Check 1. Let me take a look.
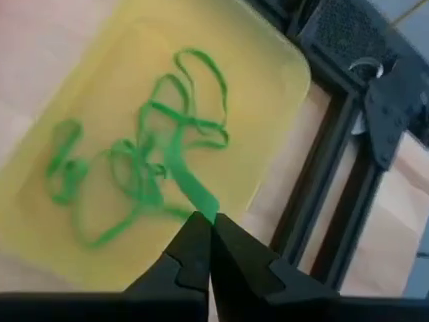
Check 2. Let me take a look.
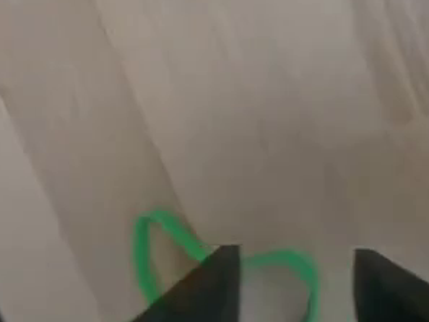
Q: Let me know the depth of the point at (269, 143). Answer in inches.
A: 5.4 inches.
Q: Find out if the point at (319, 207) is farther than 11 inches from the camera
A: No.
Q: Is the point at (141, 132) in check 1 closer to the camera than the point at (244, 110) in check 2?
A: No.
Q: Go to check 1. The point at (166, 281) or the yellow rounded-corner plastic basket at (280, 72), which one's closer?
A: The point at (166, 281).
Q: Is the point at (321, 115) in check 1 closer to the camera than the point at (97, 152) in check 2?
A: No.
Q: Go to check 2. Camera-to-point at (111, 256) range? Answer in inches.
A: 6.5 inches.
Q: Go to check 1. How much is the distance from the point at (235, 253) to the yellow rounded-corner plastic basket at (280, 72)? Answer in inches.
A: 9.8 inches.
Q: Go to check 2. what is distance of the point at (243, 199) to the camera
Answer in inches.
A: 5.6 inches.
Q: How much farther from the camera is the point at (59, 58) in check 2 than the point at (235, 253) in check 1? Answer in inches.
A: 3.2 inches.
